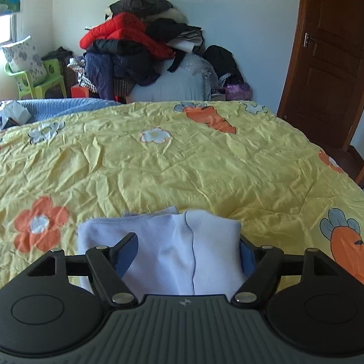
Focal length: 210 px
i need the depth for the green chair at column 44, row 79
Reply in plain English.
From the lens, the green chair at column 44, row 79 is about 151.6 cm away.
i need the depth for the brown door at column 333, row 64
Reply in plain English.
From the lens, the brown door at column 333, row 64 is about 126.4 cm away.
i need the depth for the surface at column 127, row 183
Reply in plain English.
From the lens, the surface at column 127, row 183 is about 30.9 cm away.
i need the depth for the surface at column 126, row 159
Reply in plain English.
From the lens, the surface at column 126, row 159 is about 35.8 cm away.
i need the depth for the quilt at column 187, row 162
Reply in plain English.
From the lens, the quilt at column 187, row 162 is about 35.9 cm away.
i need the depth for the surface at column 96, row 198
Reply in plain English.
From the lens, the surface at column 96, row 198 is about 28.4 cm away.
